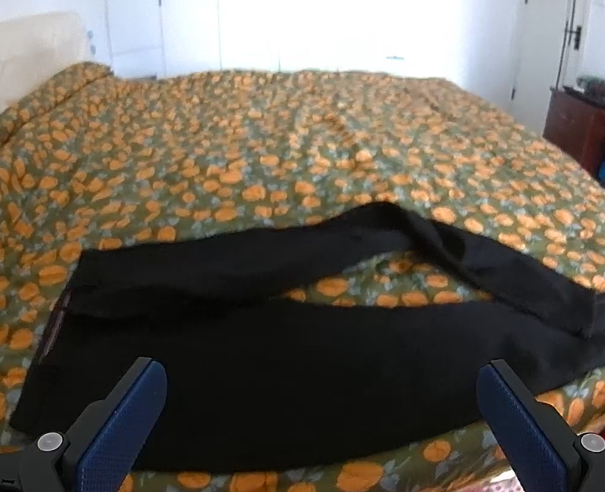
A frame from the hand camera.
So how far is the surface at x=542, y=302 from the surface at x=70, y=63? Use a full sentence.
The surface at x=542, y=302 and the surface at x=70, y=63 sit about 178.9 cm from each other.
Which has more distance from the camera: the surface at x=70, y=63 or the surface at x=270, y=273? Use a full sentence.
In terms of distance to the camera, between the surface at x=270, y=273 and the surface at x=70, y=63 the larger belongs to the surface at x=70, y=63.
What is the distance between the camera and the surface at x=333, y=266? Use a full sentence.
The camera sees the surface at x=333, y=266 at a depth of 52.7 cm.
